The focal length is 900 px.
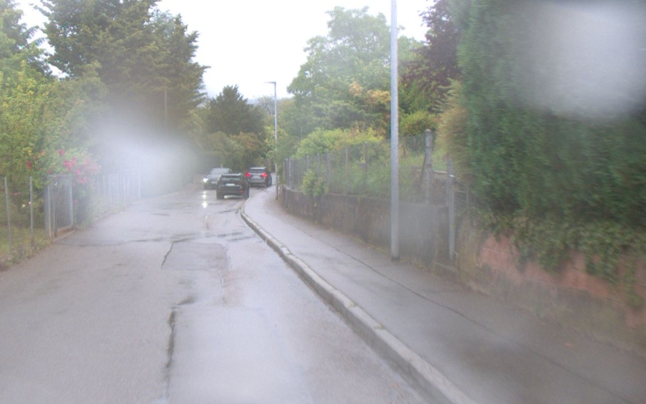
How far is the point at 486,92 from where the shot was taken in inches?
383

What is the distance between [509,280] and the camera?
10.1m

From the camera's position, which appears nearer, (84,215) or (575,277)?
(575,277)

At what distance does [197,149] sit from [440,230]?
51038 mm

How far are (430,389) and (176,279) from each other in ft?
24.0

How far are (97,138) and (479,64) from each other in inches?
1171

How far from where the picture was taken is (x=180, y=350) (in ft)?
25.8

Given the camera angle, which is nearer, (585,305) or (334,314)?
(585,305)

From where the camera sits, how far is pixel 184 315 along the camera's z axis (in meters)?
9.88

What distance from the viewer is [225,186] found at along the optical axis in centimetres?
5168

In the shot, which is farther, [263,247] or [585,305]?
[263,247]

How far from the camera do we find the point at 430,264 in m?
13.5

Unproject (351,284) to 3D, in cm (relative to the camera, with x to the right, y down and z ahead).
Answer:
(36, 99, 1138)

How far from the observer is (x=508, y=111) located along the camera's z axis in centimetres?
919

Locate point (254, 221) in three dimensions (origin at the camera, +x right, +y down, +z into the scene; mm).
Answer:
(-2133, 584, 27690)

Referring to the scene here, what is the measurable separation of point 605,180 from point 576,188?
523mm

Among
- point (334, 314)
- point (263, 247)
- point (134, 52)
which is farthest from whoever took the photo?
point (134, 52)

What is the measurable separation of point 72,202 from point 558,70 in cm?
1717

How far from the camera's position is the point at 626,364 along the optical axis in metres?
6.68

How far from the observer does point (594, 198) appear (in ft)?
25.0

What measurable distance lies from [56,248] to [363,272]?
745 centimetres

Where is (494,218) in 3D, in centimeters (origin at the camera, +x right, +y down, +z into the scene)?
(192, 18, 1031)

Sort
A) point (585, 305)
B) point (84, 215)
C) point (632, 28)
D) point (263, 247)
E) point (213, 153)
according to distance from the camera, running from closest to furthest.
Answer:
point (632, 28) < point (585, 305) < point (263, 247) < point (84, 215) < point (213, 153)
